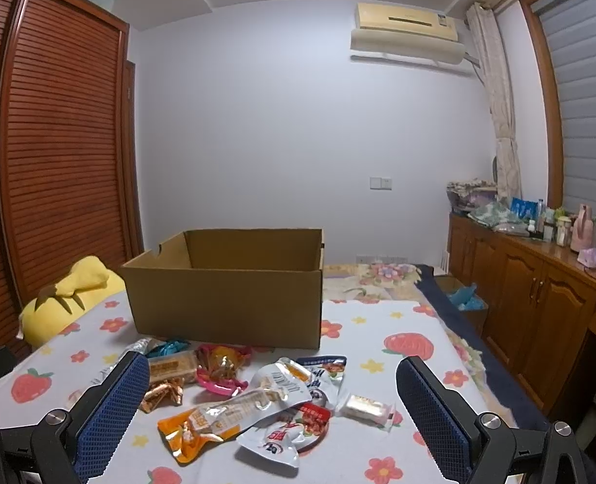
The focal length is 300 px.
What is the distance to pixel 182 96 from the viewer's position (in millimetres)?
2080

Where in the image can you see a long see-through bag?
(251, 403)

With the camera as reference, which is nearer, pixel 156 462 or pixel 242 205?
pixel 156 462

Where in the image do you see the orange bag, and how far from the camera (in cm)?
[196, 429], 24.1 cm

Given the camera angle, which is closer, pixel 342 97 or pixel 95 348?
pixel 95 348

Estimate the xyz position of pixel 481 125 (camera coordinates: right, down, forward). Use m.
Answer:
(1.515, -0.983, 1.997)

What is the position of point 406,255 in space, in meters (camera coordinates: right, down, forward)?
(0.879, 0.093, 2.303)

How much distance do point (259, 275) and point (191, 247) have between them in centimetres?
31.6

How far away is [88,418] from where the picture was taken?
0.055 meters

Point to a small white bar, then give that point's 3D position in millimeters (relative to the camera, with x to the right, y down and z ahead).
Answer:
(366,406), at (77, 174, 282)

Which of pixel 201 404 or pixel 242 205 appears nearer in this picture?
pixel 201 404

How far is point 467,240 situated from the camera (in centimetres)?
188.0

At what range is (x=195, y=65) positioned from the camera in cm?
201.9

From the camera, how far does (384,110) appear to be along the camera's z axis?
2.045 metres

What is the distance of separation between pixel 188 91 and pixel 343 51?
1.246m

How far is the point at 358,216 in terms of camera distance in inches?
88.58

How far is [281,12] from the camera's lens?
1891 mm

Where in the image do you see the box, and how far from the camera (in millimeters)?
(228,296), 396 millimeters

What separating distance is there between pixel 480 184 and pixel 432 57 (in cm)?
103.6

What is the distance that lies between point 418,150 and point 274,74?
122.8cm

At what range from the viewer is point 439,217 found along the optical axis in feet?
7.241
